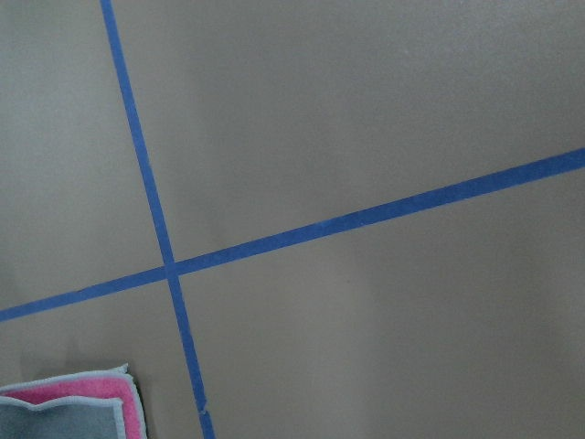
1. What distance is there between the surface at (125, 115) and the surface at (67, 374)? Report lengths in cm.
About 22.5cm apart.
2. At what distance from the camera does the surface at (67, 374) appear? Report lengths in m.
Maybe 0.359m.
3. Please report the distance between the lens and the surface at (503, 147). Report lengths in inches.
Depth: 9.3in.
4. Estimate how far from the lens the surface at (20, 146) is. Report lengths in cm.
Roughly 37.5cm.
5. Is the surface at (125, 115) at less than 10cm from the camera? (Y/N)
N
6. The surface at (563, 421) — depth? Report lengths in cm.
I'd say 22.9cm.
